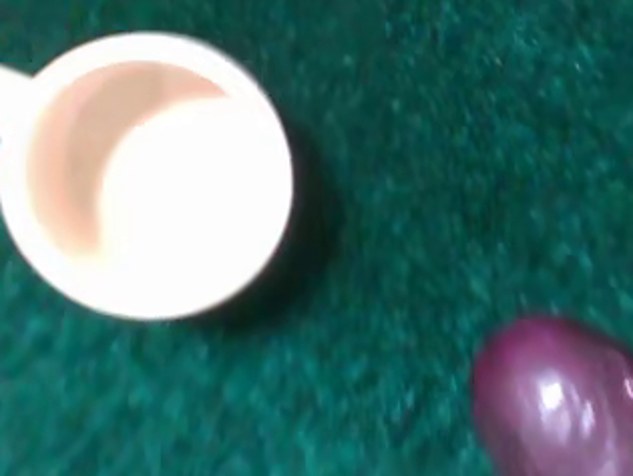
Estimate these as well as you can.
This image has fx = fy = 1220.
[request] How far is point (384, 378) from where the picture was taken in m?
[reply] 0.299
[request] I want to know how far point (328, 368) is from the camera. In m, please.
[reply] 0.298
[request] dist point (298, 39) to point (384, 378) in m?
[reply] 0.085
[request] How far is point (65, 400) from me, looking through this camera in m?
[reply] 0.294
